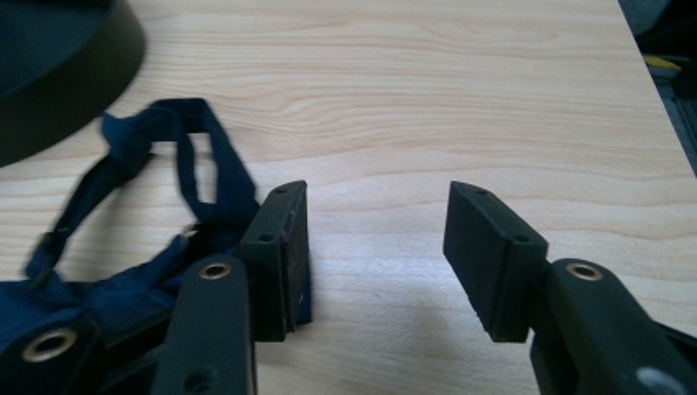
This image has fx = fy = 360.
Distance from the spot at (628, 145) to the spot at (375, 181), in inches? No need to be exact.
5 in.
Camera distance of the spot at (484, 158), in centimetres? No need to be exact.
16 cm.
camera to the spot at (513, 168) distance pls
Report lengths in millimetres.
154 mm.
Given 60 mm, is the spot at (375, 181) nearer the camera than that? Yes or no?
No.
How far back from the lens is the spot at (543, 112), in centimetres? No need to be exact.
17 cm.
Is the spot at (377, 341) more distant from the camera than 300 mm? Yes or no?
No.
